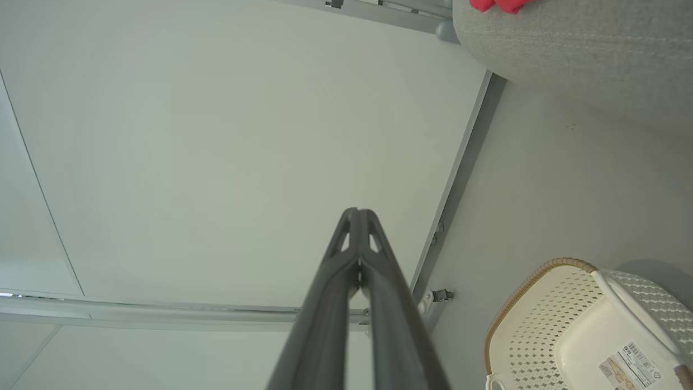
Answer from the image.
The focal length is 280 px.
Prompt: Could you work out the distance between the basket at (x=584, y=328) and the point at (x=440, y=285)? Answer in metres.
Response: 0.529 m.

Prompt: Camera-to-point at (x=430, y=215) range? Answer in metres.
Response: 0.888 m.

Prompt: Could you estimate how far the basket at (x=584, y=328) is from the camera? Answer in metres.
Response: 0.448 m.

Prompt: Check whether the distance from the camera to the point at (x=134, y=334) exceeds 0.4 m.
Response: Yes.

